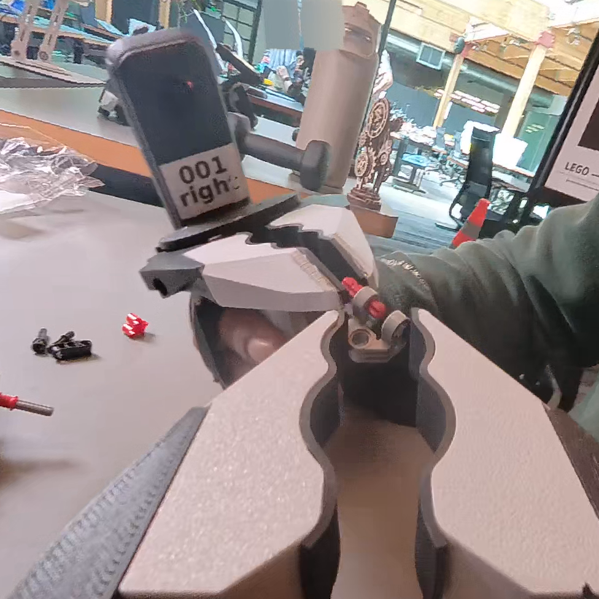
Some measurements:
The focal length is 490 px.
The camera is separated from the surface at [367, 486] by 272 millimeters.
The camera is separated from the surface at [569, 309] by 359 millimeters.
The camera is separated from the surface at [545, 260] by 373 millimeters.
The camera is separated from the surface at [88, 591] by 65 millimeters.
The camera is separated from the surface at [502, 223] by 3660 millimeters.
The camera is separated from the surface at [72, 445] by 264 millimeters.
